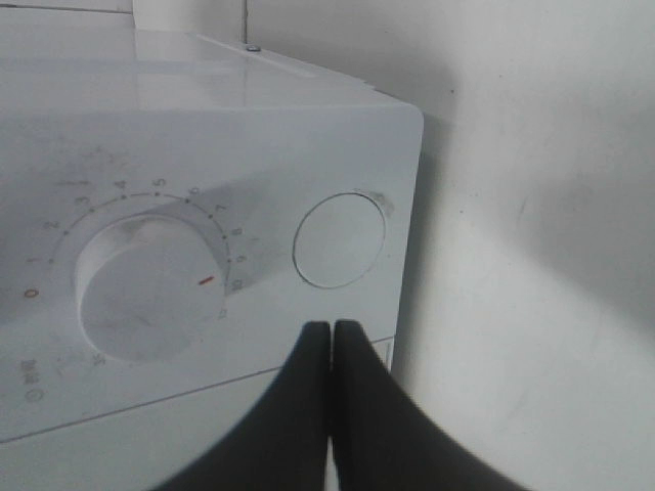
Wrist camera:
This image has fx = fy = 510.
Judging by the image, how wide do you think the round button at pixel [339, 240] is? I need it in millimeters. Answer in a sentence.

The round button at pixel [339, 240] has a width of 38 millimeters.

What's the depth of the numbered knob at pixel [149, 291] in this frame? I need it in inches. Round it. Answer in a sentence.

The numbered knob at pixel [149, 291] appears at a camera distance of 6 inches.

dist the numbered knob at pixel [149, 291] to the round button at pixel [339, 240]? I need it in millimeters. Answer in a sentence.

A string stretched from the numbered knob at pixel [149, 291] to the round button at pixel [339, 240] would measure 69 millimeters.

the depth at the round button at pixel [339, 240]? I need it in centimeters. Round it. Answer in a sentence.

From where the picture was taken, the round button at pixel [339, 240] is about 18 centimeters away.

